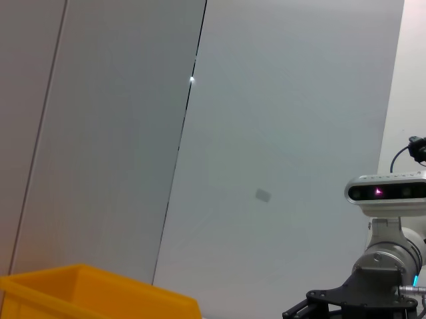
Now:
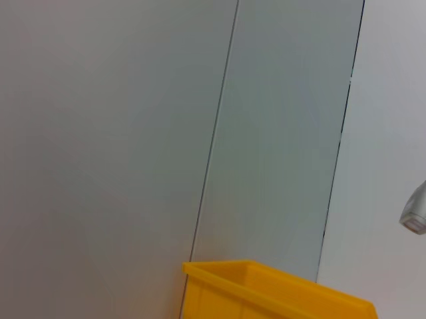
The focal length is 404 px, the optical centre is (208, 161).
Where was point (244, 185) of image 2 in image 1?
[78, 185]
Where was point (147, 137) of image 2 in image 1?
out of view
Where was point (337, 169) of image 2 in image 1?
[178, 164]
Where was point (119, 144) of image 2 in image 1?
out of view
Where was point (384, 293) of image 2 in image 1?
[214, 279]
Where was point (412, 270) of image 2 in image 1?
[238, 257]
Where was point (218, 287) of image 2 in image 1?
[39, 302]
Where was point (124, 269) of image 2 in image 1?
out of view
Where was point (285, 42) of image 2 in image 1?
[126, 37]
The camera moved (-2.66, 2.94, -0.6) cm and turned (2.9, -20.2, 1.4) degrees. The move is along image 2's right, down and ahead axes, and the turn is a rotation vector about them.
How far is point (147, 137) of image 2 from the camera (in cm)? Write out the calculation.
Same point in image 1: out of view, so can't triangulate
Depth by eye ≈ 44.8 cm
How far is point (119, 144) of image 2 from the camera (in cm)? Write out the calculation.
Same point in image 1: out of view, so can't triangulate
Depth by eye ≈ 42.1 cm
